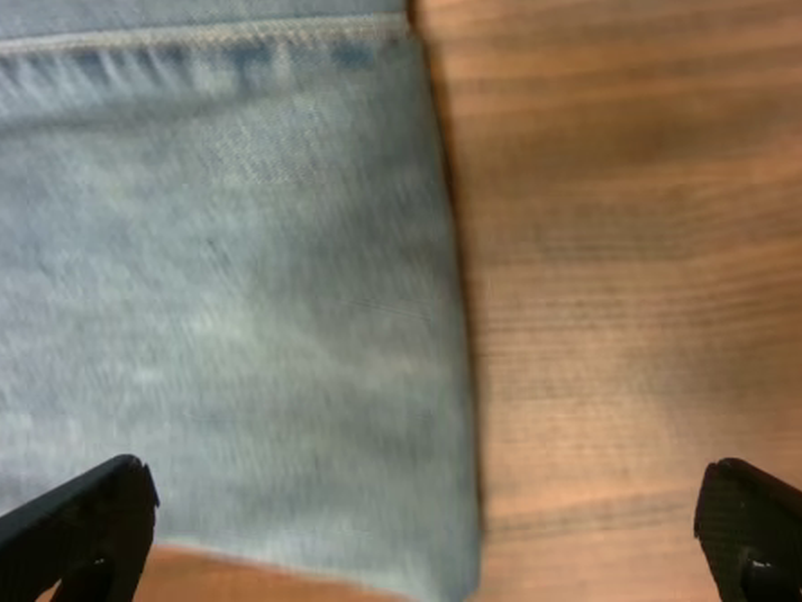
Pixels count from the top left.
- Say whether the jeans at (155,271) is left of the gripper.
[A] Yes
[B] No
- [A] Yes
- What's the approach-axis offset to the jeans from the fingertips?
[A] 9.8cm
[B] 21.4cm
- [A] 9.8cm
